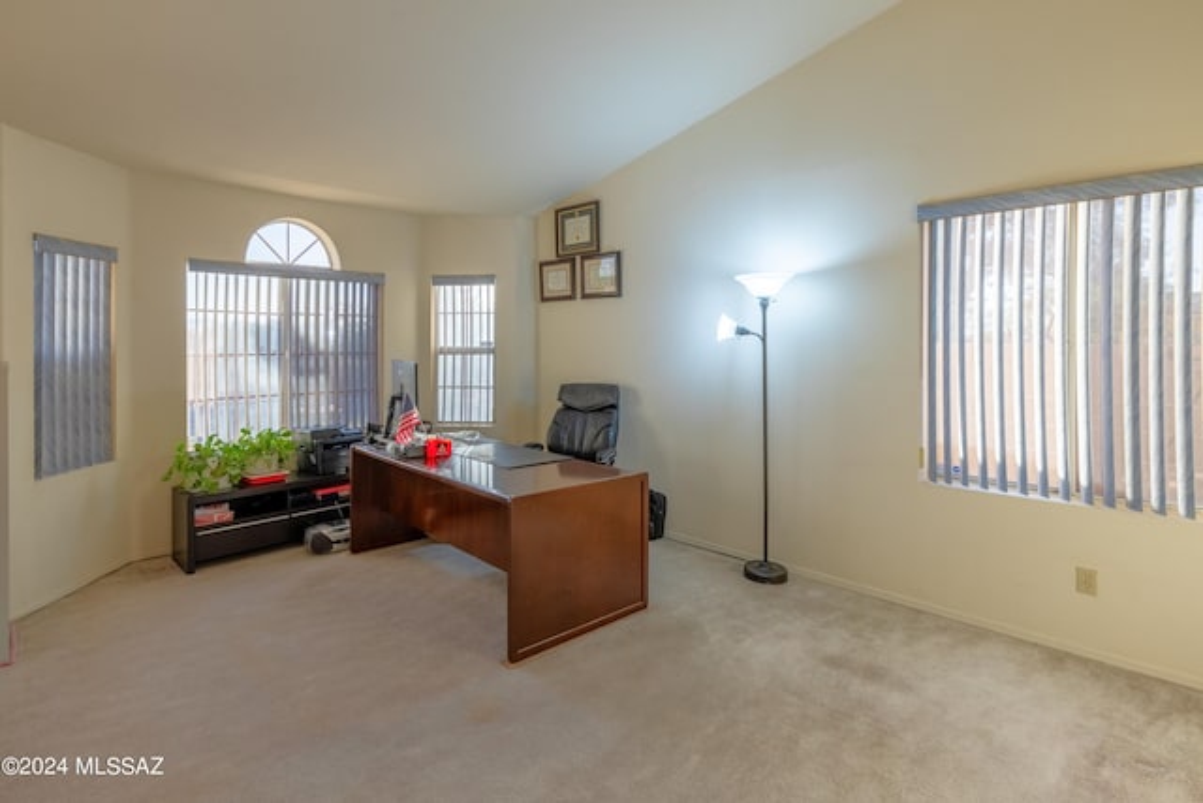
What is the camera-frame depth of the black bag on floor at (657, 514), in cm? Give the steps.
Opposite edges: (656, 489), (656, 540)
Physical size parallel to the image plane: about 32.5 cm
Apparent size = 540 - 489 = 51 px
Focal length: about 610 px
Depth = focal length * physical size / apparent size = 610 * 32.5 / 51 = 388.7 cm
